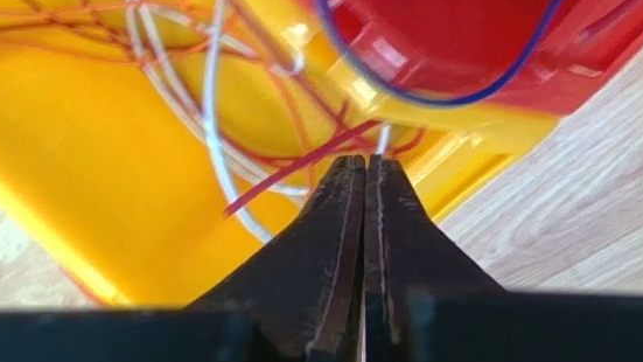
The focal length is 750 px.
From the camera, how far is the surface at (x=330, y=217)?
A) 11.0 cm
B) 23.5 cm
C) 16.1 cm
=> A) 11.0 cm
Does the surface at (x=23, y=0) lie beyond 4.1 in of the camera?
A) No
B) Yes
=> B) Yes
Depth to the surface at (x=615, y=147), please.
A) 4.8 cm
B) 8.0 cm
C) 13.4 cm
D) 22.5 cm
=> D) 22.5 cm
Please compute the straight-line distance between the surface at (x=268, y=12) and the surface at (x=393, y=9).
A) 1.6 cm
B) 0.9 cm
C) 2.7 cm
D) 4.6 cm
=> C) 2.7 cm
